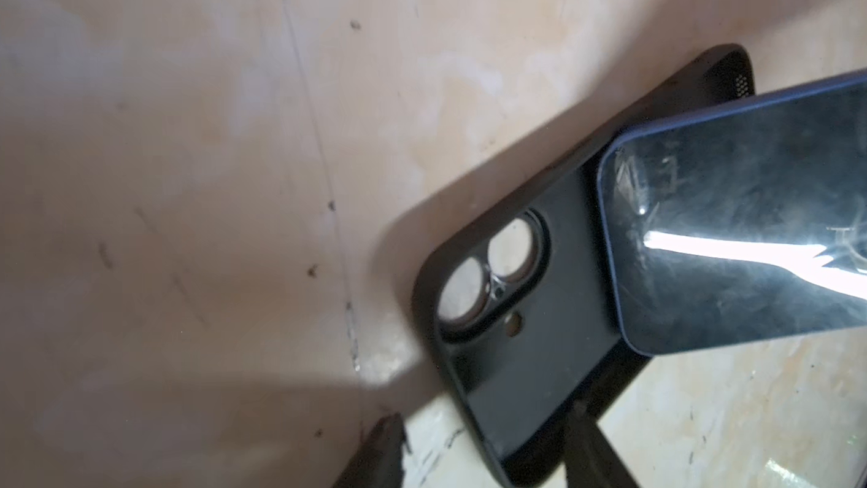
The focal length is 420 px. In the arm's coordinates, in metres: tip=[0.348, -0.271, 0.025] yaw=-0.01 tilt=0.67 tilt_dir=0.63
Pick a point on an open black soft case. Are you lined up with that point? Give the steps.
Open black soft case: pixel (524, 351)
Going straight down, the gripper lands at: (453, 415)
Gap right in the picture ≈ 0.023 m
Gap up in the picture ≈ 0.011 m
Picture right, in the arm's axes = (cos(yaw), sin(yaw)) = (cos(-0.01), sin(-0.01)) = (1.000, -0.010)
Picture up, in the arm's axes = (-sin(yaw), cos(yaw)) = (0.010, 1.000)
Move = gap right × picture right + gap up × picture up = 0.023 × (1.000, -0.010) + 0.011 × (0.010, 1.000) = (0.023, 0.011) m
New position = tip + move = (0.348, -0.271) + (0.023, 0.011) = (0.371, -0.260) m
Distance to move = √(0.023² + 0.011²) = 0.025 m
Lined up (within 0.02 m)? 0.025 ≥ 0.02, so no
